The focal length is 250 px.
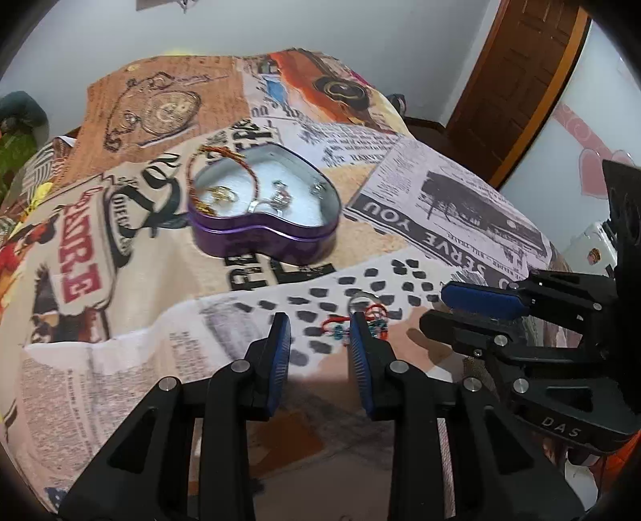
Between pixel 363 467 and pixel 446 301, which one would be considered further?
pixel 446 301

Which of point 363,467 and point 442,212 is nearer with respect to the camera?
point 363,467

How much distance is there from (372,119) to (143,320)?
23.81 inches

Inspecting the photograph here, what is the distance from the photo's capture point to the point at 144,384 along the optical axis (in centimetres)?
10.0

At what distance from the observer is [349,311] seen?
148mm

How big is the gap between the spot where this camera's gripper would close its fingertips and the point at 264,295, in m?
0.036

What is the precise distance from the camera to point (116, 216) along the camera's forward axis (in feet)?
0.536

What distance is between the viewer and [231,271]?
0.144 metres

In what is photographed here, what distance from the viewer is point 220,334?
0.115 m

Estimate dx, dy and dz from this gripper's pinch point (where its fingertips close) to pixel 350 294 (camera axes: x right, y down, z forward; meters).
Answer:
(0.019, -0.012, 0.024)

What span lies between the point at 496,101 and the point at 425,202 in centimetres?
191.7

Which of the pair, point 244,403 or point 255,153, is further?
point 255,153

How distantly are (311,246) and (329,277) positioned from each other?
0.080ft

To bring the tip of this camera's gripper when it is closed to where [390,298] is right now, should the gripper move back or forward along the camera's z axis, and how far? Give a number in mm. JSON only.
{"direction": "forward", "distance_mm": 25}

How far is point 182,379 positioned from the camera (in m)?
0.096

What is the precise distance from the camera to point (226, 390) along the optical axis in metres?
0.064

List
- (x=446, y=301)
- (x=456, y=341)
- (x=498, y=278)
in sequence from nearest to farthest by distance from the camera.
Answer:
(x=456, y=341) → (x=446, y=301) → (x=498, y=278)

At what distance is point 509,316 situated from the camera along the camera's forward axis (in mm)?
110

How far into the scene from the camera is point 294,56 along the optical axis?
547mm

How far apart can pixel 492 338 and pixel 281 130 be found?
0.263 metres

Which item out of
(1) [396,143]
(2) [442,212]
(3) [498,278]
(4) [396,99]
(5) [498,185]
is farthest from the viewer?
(4) [396,99]

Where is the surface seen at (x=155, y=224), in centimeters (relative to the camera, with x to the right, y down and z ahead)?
(-12.4, -2.6, 15.3)

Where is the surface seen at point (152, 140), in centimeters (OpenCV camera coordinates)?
(-30.1, -21.0, 32.3)

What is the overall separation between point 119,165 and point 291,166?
33.2 centimetres

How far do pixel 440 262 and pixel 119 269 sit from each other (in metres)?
0.247

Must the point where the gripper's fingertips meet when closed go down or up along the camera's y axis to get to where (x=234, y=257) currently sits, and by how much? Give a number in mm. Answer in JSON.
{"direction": "up", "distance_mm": 36}

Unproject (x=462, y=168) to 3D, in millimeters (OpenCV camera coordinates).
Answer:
(200, -129, 291)
